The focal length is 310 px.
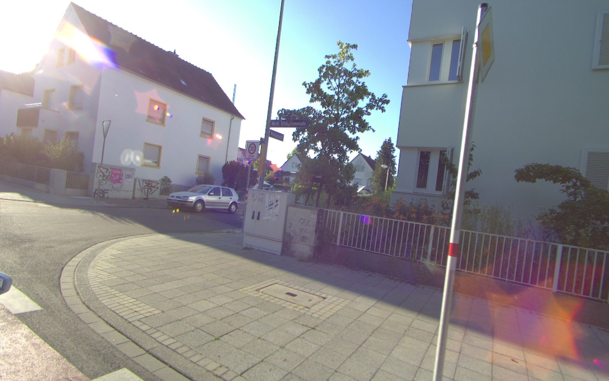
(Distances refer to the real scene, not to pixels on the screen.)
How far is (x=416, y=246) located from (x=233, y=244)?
4.40 metres

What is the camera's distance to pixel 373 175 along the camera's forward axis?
62670 mm

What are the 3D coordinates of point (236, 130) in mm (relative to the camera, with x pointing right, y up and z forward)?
(-6241, 5926, 28284)

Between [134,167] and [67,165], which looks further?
[134,167]

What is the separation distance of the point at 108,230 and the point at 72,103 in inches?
679

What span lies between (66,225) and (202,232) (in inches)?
146

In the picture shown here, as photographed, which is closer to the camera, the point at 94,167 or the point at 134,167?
the point at 94,167

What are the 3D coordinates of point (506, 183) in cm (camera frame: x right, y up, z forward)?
(487, 38, 760)

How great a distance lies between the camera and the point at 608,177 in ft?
21.7

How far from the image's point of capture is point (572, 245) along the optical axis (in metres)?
5.12

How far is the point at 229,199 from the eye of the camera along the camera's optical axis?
56.8 feet

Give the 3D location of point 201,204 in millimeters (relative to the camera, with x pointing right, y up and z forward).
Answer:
(-5232, -287, 15642)

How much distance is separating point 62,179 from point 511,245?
17521 mm

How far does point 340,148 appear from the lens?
24.8 ft

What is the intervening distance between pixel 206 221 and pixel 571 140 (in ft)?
38.9

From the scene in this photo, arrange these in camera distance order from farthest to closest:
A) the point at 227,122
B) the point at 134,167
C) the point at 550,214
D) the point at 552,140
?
1. the point at 227,122
2. the point at 134,167
3. the point at 552,140
4. the point at 550,214

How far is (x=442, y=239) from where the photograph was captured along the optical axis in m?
6.22

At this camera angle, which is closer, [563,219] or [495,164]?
[563,219]

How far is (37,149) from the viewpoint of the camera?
1816cm

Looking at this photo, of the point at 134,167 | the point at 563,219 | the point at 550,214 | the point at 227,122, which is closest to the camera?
the point at 550,214

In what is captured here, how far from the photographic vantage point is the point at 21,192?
13613 millimetres

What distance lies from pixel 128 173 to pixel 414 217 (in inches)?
607

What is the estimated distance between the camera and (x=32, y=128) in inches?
821
